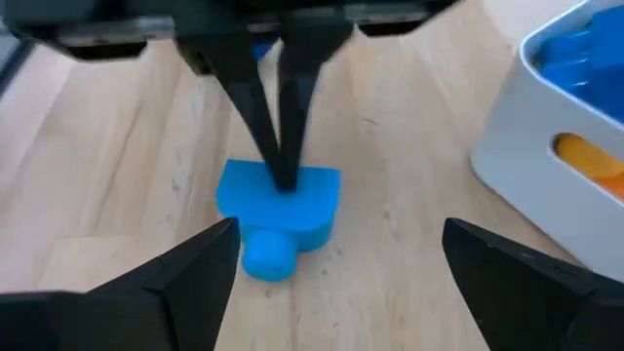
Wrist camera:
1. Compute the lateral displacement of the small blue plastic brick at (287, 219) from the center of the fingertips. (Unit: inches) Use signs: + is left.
0.9
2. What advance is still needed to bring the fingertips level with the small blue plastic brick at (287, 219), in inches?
1.7
